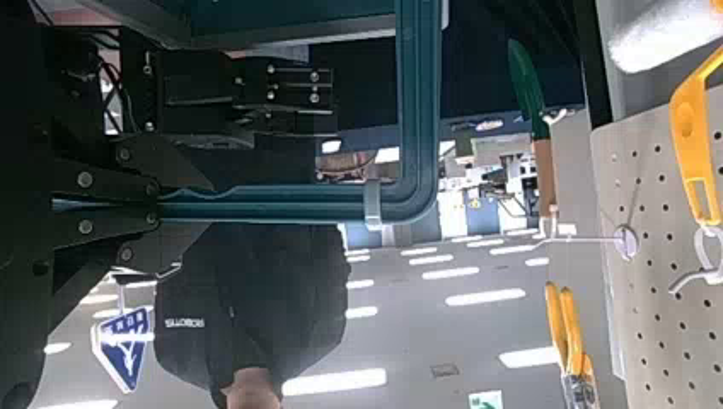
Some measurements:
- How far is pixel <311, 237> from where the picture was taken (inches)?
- 36.7 in.
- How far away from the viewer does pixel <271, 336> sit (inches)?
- 31.7 in.
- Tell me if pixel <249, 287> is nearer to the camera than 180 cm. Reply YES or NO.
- YES.
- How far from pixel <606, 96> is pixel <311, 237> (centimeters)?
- 67.9 cm.
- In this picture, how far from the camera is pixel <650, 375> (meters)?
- 0.404 m.
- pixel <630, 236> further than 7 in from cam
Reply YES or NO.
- YES.
